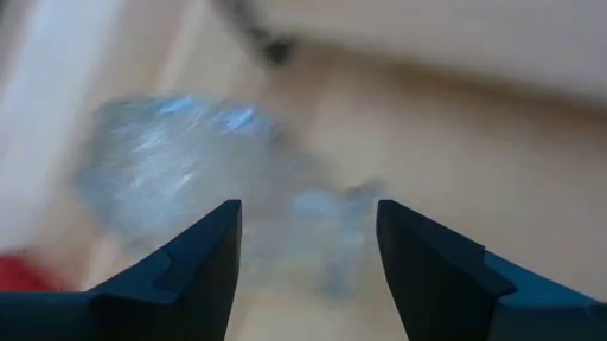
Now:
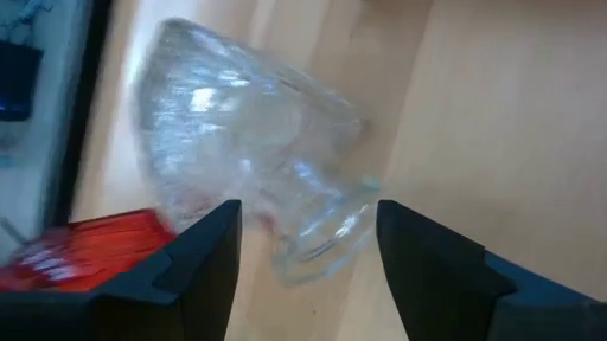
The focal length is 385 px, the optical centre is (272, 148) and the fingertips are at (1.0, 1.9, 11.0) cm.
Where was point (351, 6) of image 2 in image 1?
[255, 78]
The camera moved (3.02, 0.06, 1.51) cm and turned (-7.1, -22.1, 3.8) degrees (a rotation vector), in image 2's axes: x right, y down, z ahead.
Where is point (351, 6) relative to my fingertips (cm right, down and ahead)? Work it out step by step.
Same point in image 1: (255, 78)
Lens distortion: small
Without the rotation = (255, 78) rotated by (7.1, 22.1, -3.8) degrees = (404, 17)
Disparity in x = 404 - 351 = 53 px
Pixels from centre = 404 - 272 = 132 px
Depth = (focal length * move right - pixels from centre * move ahead) / disparity = (385 * 3.02 - 132 * 1.51) / 53 = (1162.7 - 199.32) / 53 = 963.38 / 53 = 18.2 cm
Right of the camera = (x - centre x) * depth / focal length = (351 - 272) * 18.2 / 385 = 3.7 cm
Down from the camera = (y - centre y) * depth / focal length = (6 - 148) * 18.2 / 385 = -6.7 cm
Offset = (right, down, depth) - fingertips = (3.7, -6.7, 18.2) - (1.0, 1.9, 11.0) = (2.7, -8.6, 7.2) cm
Would the fingertips close on that exact spot? no
